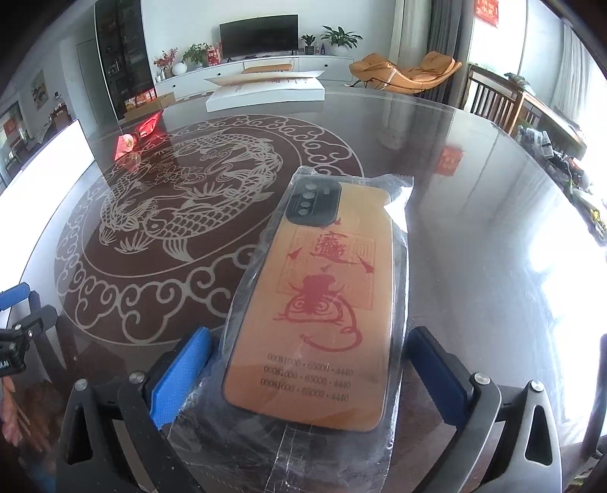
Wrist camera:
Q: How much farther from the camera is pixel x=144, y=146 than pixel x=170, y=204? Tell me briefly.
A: The gap is 87 mm.
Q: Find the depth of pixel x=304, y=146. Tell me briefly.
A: Maybe 226 mm.
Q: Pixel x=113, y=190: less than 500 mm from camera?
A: Yes.
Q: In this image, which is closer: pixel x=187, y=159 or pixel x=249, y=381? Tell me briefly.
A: Pixel x=249, y=381 is nearer the lens.
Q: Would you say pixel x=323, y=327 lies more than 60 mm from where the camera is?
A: Yes.
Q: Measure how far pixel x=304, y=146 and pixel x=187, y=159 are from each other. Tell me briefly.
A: I get 132 mm.
